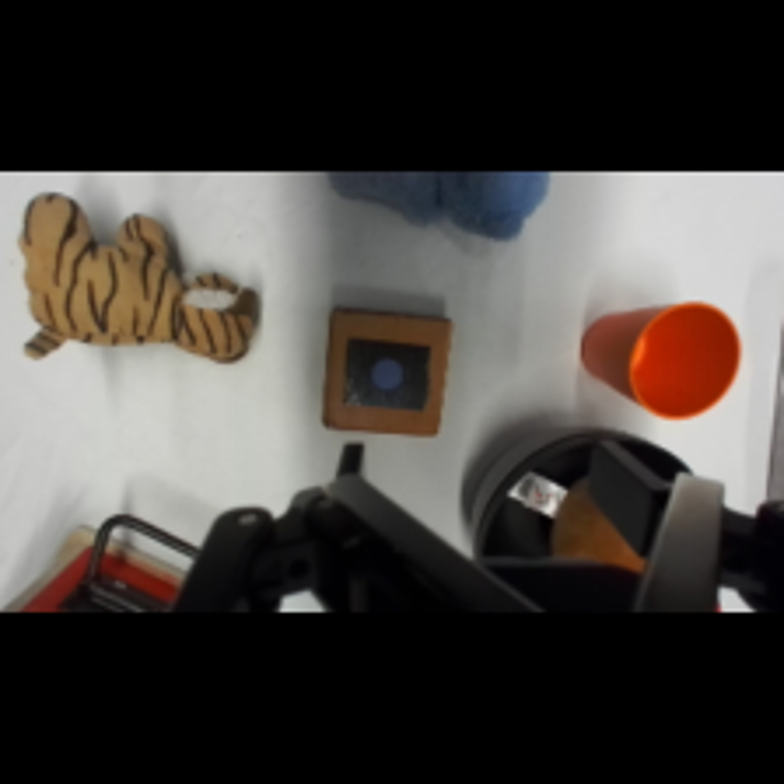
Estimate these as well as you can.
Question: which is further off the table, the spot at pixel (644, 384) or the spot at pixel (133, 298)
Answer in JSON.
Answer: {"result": "spot at pixel (133, 298)"}

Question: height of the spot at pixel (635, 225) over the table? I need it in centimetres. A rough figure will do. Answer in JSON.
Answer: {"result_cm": 0}

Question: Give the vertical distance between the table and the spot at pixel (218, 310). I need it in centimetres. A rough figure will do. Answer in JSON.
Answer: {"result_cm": 5}

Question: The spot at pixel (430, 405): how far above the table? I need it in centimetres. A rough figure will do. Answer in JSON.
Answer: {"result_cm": 4}

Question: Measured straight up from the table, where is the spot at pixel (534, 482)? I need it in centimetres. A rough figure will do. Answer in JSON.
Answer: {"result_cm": 4}

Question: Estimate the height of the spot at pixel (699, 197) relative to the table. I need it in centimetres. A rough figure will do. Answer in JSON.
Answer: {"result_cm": 0}

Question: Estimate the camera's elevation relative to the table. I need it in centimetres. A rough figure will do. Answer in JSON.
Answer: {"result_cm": 34}

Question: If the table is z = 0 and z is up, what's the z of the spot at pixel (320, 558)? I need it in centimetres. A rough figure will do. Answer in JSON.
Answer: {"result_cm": 25}

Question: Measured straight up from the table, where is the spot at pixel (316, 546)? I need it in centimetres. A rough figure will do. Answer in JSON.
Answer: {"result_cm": 25}

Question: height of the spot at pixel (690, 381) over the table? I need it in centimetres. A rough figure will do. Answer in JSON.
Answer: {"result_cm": 6}

